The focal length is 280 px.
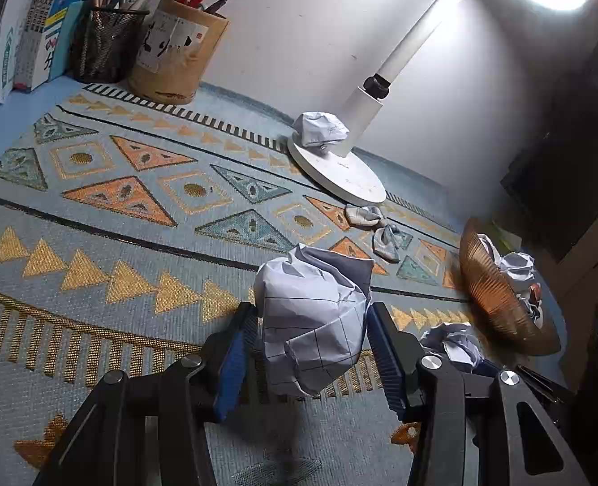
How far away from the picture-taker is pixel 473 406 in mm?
60

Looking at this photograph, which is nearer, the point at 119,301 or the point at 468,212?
the point at 119,301

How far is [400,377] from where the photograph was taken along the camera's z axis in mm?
73

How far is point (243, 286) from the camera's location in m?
0.166

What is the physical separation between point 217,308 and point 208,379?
7.4 cm

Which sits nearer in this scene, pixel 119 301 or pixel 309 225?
pixel 119 301

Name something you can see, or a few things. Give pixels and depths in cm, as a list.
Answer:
- brown ribbed bowl (492, 297): 27.0 cm

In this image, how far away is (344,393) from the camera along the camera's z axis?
0.147 metres

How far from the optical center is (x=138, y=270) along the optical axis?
0.133 m

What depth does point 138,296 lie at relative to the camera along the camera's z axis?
124mm

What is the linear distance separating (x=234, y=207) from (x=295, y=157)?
138mm

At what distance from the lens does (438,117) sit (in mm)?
438

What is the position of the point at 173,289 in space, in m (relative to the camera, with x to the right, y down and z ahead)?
(-0.069, 0.025, 0.138)

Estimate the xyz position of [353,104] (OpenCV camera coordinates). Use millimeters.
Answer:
(72, -187, 335)

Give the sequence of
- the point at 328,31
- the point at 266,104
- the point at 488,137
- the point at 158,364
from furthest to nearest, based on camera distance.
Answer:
the point at 488,137 → the point at 266,104 → the point at 328,31 → the point at 158,364

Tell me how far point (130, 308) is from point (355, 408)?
0.138 m

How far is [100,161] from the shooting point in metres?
0.163

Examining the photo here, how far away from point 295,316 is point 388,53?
42.3 centimetres
